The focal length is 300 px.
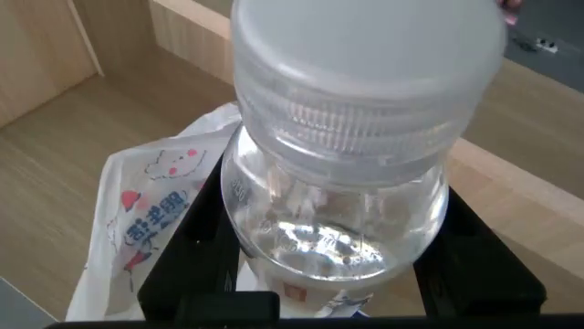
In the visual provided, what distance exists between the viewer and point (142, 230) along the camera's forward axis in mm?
393

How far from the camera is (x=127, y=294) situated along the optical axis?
13.88 inches

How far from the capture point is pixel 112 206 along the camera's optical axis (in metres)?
0.394

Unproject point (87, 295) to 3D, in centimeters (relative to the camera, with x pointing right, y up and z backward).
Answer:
(-23.2, -15.5, -33.6)

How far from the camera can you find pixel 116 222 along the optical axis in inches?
15.43

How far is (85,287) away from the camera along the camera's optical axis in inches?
13.42

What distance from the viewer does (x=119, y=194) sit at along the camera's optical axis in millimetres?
397

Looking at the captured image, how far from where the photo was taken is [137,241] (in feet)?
1.272

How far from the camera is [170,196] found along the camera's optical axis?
406 millimetres

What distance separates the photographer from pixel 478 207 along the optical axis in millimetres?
410
